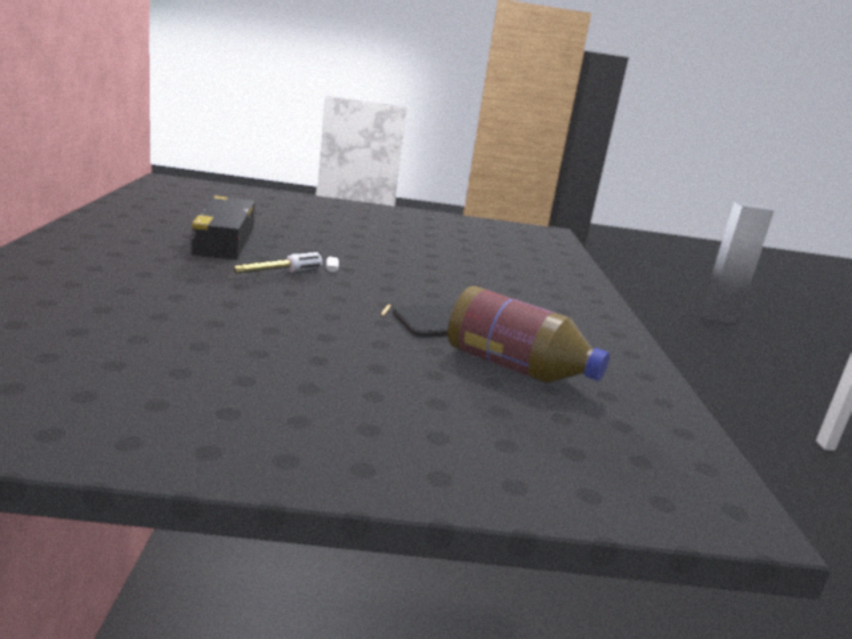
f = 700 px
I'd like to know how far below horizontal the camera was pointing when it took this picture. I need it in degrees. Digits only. 22
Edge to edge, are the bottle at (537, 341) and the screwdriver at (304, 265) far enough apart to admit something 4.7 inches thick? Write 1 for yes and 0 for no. 1
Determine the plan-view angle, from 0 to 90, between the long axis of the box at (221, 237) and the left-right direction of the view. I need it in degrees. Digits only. 85
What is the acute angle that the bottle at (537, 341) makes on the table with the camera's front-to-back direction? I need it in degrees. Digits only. 60
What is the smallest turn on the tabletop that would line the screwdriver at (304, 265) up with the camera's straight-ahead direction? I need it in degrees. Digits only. 46
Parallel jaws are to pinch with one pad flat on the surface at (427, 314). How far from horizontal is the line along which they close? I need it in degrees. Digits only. 90
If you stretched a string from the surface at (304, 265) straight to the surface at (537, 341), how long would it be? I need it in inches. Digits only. 14.4
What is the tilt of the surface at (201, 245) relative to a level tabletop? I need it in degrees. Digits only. 90
